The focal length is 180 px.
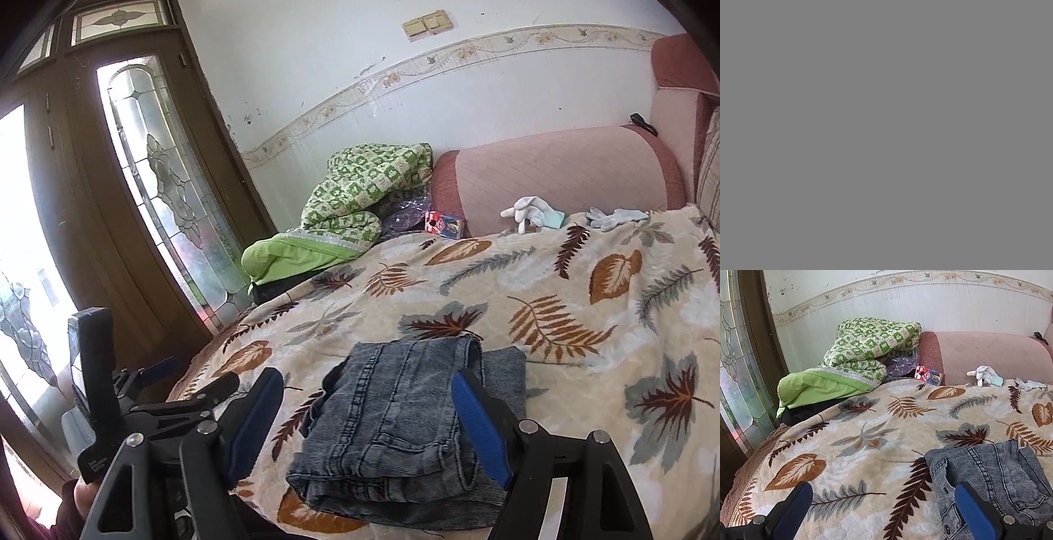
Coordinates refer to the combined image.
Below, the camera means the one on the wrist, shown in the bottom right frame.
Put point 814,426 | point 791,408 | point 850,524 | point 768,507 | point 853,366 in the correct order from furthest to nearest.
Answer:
point 853,366 → point 791,408 → point 814,426 → point 768,507 → point 850,524

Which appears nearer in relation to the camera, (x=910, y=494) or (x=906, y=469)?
(x=910, y=494)

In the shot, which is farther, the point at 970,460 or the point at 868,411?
the point at 868,411

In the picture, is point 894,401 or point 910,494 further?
point 894,401

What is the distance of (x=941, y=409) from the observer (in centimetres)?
52.0

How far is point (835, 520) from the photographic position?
0.234m

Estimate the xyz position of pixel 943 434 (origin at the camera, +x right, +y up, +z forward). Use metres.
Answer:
(0.138, -0.070, 0.408)

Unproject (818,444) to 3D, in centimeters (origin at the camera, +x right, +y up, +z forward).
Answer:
(-18.8, -10.3, 44.7)

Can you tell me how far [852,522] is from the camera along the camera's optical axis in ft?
0.750

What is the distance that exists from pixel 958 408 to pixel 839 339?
55.6cm

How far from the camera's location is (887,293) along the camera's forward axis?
0.860 meters

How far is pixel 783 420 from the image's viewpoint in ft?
1.928

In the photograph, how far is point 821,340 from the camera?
3.407ft

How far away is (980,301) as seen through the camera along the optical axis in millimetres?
777

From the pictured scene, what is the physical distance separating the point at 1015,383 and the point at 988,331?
409mm

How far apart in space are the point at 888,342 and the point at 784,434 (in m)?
0.527

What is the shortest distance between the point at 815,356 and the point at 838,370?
1.988 feet

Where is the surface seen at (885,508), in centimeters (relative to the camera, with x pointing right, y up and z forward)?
(-0.1, -16.5, 24.6)

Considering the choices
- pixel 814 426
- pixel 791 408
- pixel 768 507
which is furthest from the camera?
pixel 791 408

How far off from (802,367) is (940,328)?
3.092 ft

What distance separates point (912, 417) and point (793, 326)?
1.058m

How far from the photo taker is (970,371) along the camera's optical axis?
0.676 m

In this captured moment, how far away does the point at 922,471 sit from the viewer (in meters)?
0.309
